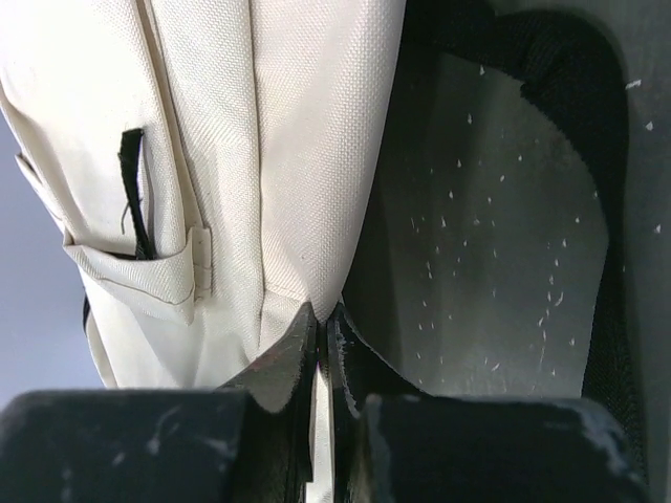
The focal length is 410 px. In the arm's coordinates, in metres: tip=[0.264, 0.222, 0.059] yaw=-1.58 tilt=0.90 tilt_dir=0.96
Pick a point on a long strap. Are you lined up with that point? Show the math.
Long strap: at (567, 65)
Going straight down, the gripper lands at: (401, 272)
Error right in the picture ≈ 0.051 m
Error up in the picture ≈ 0.082 m
Picture right, in the arm's axes = (cos(yaw), sin(yaw)) = (cos(-1.58), sin(-1.58)) = (-0.009, -1.000)
Picture up, in the arm's axes = (-sin(yaw), cos(yaw)) = (1.000, -0.009)
Move = error right · picture right + error up · picture up = 0.051 · (-0.009, -1.000) + 0.082 · (1.000, -0.009) = (0.082, -0.052) m
Goal = tip + move = (0.264, 0.222) + (0.082, -0.052) = (0.346, 0.170) m
Length of the move = √(0.082² + (-0.052)²) = 0.097 m
Lined up (within 0.02 m)? 0.097 ≥ 0.02, so no
